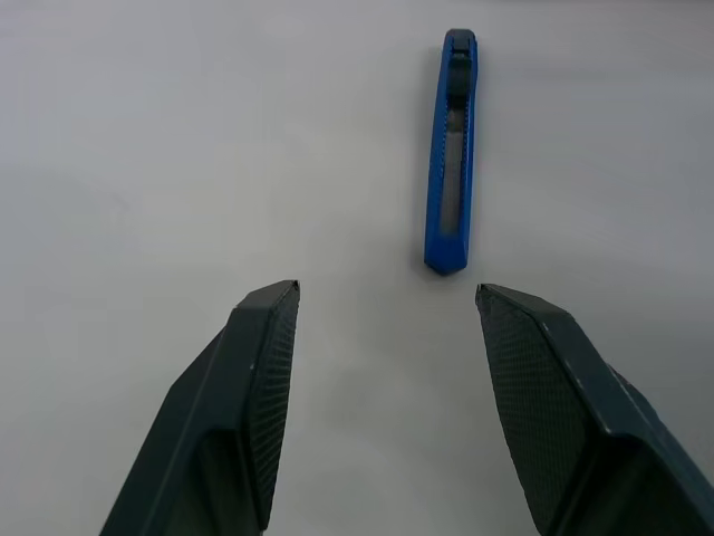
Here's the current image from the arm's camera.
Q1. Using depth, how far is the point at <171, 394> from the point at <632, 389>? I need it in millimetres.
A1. 66

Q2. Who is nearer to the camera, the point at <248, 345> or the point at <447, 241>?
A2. point at <248, 345>

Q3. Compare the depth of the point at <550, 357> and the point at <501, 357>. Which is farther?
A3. point at <501, 357>

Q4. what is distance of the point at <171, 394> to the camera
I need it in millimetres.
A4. 63

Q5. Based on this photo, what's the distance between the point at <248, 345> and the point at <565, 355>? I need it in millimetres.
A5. 48

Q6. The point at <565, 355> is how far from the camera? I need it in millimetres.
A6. 65

